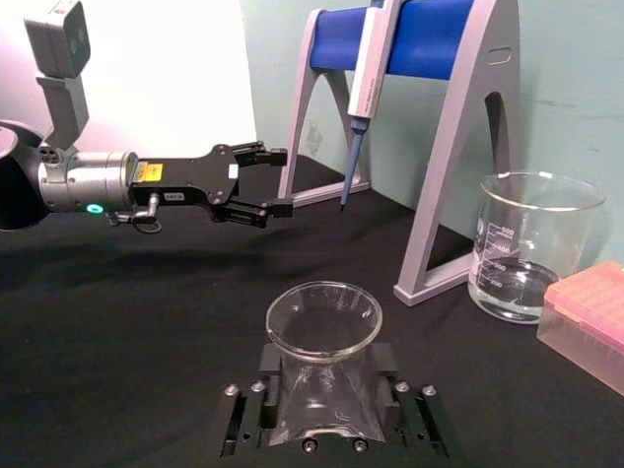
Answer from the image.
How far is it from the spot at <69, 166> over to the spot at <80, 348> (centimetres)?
16.4

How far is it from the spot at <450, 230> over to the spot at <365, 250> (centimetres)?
12.9

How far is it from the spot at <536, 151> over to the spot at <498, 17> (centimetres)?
15.3

